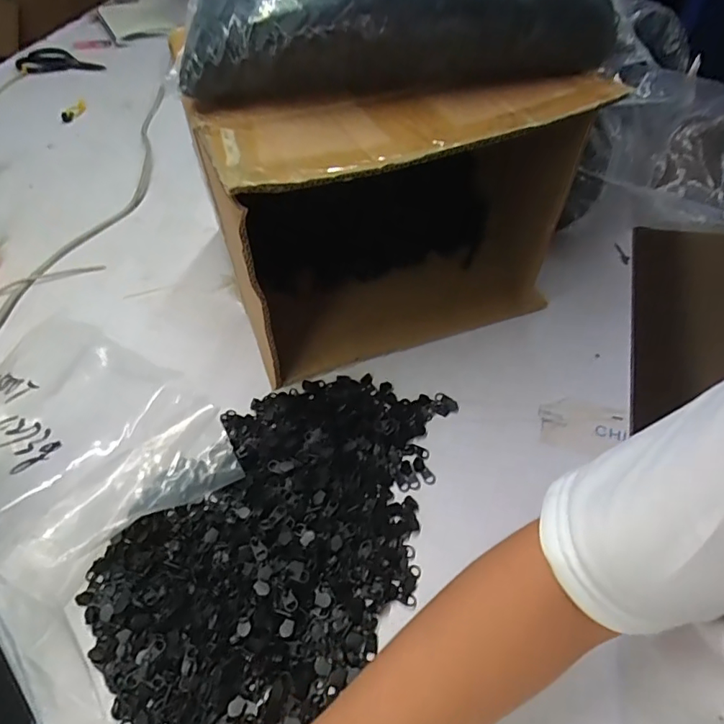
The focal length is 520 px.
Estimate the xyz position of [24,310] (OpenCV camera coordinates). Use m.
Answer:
(-0.413, -0.063, 0.631)

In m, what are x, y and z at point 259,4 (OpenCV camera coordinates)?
(-0.078, -0.272, 0.393)

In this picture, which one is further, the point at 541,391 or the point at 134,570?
the point at 541,391

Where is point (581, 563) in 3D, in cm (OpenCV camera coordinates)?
(11.8, 10.8, 27.8)

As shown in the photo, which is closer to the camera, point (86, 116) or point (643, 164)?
point (643, 164)

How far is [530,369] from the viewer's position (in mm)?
556

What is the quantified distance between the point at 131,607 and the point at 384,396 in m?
0.29

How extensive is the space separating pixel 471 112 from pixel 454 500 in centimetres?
33.7

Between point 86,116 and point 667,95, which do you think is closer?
point 667,95

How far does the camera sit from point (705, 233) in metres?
0.62

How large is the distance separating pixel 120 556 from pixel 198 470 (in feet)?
0.31

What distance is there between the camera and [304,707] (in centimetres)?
37.0

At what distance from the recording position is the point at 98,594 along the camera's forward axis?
42.3 centimetres

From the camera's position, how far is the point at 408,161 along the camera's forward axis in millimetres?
383

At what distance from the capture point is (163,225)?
0.72 meters

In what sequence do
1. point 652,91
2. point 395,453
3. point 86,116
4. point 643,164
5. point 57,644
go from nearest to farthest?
point 57,644 < point 395,453 < point 652,91 < point 643,164 < point 86,116

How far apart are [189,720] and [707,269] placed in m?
0.72

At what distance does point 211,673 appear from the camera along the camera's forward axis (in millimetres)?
379

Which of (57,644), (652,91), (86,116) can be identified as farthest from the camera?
(86,116)

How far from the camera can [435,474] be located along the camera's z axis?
487 mm

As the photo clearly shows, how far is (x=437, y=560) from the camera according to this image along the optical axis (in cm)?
44.1

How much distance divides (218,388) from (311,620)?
0.834 ft

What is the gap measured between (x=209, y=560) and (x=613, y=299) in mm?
535
